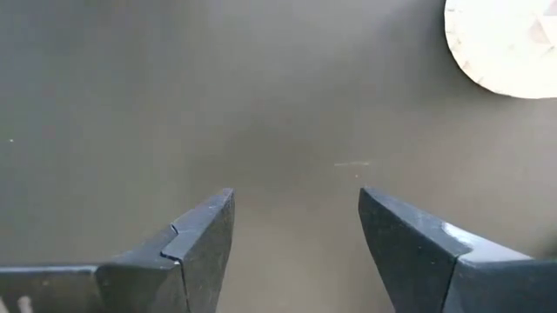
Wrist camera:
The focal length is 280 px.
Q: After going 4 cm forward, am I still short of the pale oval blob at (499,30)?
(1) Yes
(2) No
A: (1)
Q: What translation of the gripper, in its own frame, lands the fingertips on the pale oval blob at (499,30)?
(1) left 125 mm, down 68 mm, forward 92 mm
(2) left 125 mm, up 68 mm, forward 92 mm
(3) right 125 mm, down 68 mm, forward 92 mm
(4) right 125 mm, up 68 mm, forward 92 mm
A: (4)
